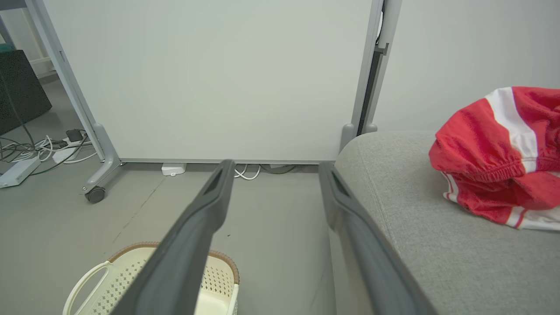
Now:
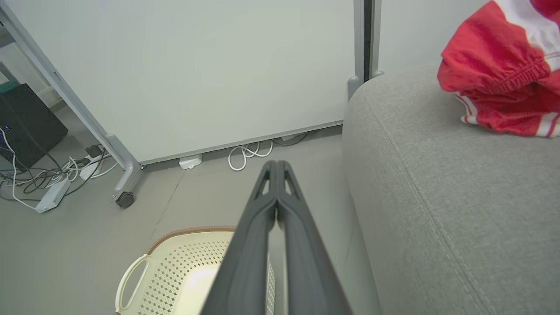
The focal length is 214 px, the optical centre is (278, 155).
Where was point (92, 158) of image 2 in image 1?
[70, 142]
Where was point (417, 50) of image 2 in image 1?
[409, 113]
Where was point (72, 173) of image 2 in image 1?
[45, 152]
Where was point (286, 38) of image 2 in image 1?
[296, 76]
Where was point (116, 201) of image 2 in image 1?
[86, 194]
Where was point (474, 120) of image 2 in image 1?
[455, 199]
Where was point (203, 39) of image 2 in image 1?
[218, 58]
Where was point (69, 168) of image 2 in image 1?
[43, 146]
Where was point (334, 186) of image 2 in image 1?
[313, 224]
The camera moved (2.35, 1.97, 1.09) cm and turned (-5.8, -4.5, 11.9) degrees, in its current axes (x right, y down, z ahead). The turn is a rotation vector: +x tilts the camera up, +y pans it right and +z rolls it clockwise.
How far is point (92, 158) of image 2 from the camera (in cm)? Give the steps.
Match in image 1: (70, 142)
Lens distortion: too large to triangulate
Depth by eye ≈ 119.0 cm
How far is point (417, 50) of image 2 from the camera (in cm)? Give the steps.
Match in image 1: (409, 113)
Lens distortion: small
Corrected for the turn = (409, 113) rotated by (5.8, 4.5, -11.9) degrees = (423, 57)
Disparity in y = 57 − 50 = 7 px, too small to triangulate
Depth by eye ≈ 64.6 cm
